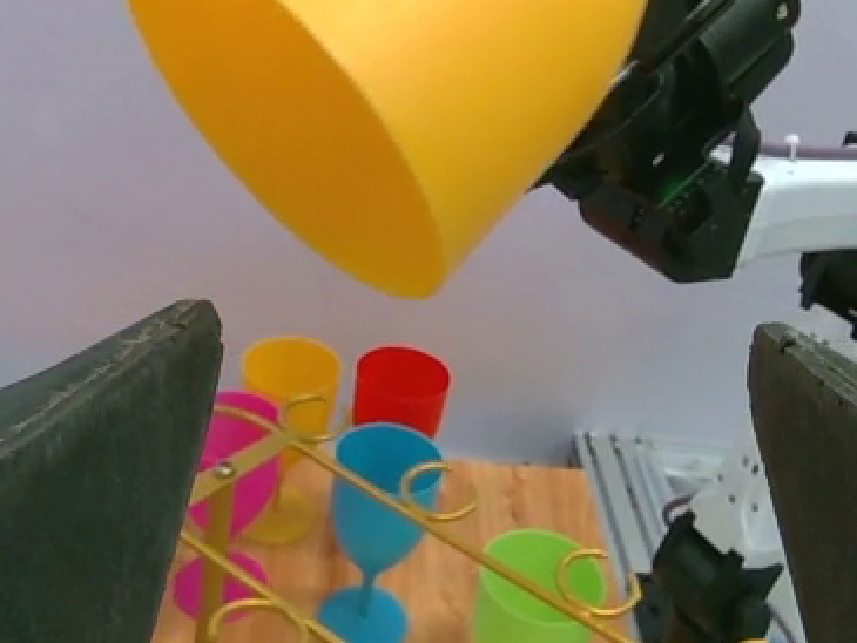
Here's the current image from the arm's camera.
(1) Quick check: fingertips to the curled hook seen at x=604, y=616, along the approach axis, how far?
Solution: I'd say 3.0cm.
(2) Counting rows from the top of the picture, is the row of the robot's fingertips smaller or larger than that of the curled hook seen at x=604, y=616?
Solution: The row number is smaller for the robot's fingertips.
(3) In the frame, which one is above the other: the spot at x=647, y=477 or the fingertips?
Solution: The fingertips appear above the spot at x=647, y=477 in the frame.
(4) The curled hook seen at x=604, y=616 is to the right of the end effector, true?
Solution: Yep.
